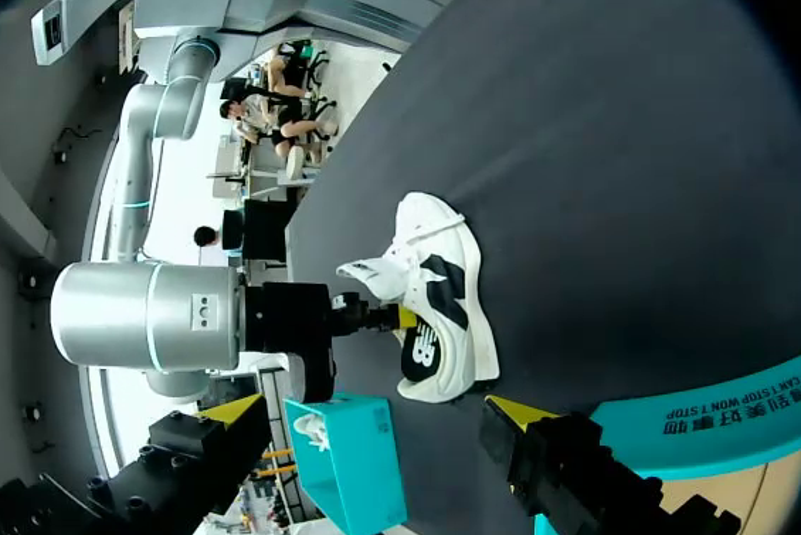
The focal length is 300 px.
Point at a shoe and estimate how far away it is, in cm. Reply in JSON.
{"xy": [427, 273], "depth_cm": 35.8}
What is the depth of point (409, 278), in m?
0.352
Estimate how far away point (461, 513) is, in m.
0.385
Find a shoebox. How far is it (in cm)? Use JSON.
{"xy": [352, 478], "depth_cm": 48.7}
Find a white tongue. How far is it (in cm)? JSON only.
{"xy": [380, 274], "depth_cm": 32.7}
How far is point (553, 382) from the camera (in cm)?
27.9
